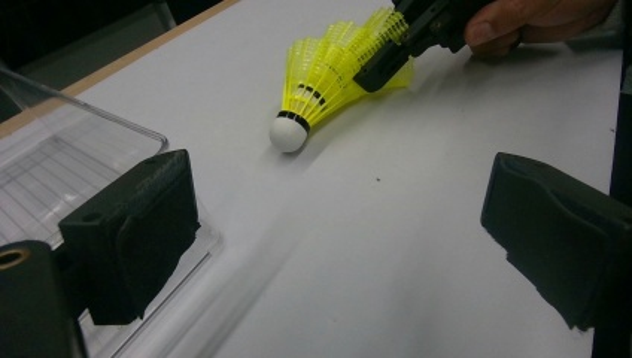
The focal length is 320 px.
Give the depth of the spot at pixel 513,133 relative to the camera. Round it. Answer in a sentence. The picture puts the spot at pixel 513,133 at a depth of 0.22 m.
How far away from the viewer does the spot at pixel 91,44 sit? Round it. Answer in a sentence. In this image, the depth of the spot at pixel 91,44 is roughly 1.51 m.
So how far is the spot at pixel 449,130 from the spot at pixel 392,179? Round it. Answer in a sentence. The actual distance between the spot at pixel 449,130 and the spot at pixel 392,179 is close to 0.06 m.
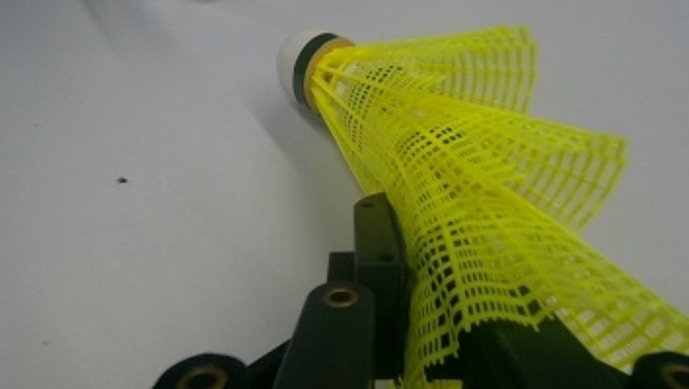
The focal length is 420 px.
Give the depth of the spot at pixel 468,236 relative to the camera. Round it. Answer in a sentence. The picture puts the spot at pixel 468,236 at a depth of 0.07 m.
How far away from the viewer does the spot at pixel 423,104 sit? Round it. Answer in a sentence. In this image, the depth of the spot at pixel 423,104 is roughly 0.10 m.
So how far is the spot at pixel 468,236 from the spot at pixel 104,384? Round it. Answer in a sentence. The actual distance between the spot at pixel 468,236 and the spot at pixel 104,384 is close to 0.09 m.
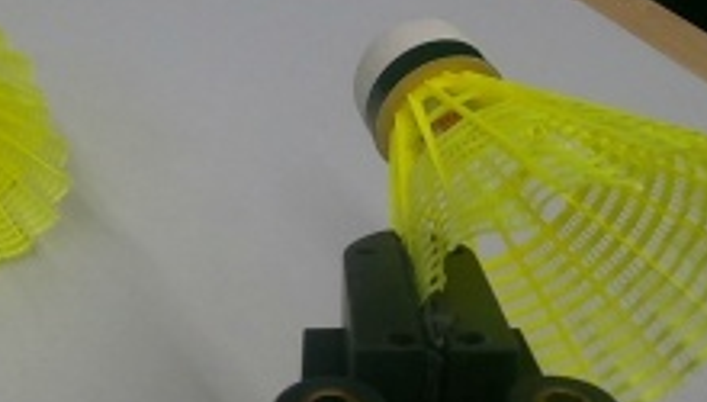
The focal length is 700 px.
Give the depth of the spot at pixel 120,207 relative to the camera. Round it. Answer in a sentence. The picture puts the spot at pixel 120,207 at a depth of 0.23 m.
How far away from the viewer does the spot at pixel 258,136 sit? Round it. Answer in a sentence. In this image, the depth of the spot at pixel 258,136 is roughly 0.27 m.
So how far is the spot at pixel 110,69 from the spot at pixel 258,136? Round it. Answer in a sentence. The actual distance between the spot at pixel 110,69 and the spot at pixel 258,136 is close to 0.07 m.
